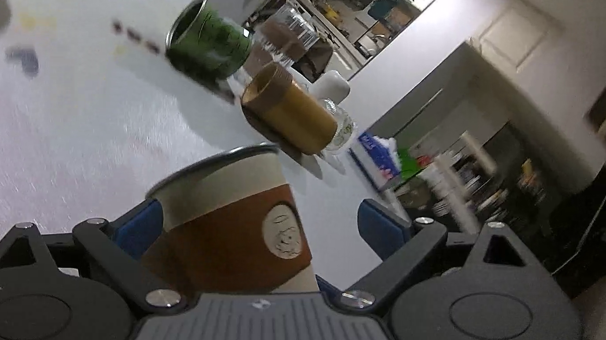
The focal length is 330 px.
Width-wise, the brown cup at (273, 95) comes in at 60 mm.
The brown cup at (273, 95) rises 62 mm from the tabletop.
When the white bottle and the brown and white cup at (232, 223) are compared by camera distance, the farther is the white bottle.
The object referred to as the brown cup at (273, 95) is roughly 129 mm long.
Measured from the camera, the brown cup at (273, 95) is 387 mm away.
